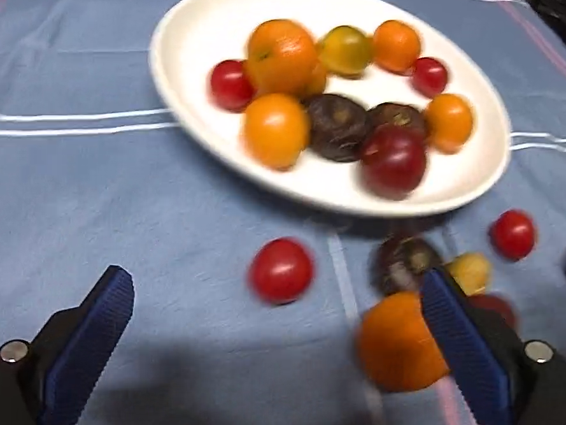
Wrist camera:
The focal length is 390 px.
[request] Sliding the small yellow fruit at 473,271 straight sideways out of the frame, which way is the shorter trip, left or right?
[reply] right
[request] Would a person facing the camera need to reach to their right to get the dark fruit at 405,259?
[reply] no
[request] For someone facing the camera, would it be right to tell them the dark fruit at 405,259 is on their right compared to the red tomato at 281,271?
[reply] no
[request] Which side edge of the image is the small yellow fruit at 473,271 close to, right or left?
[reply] right
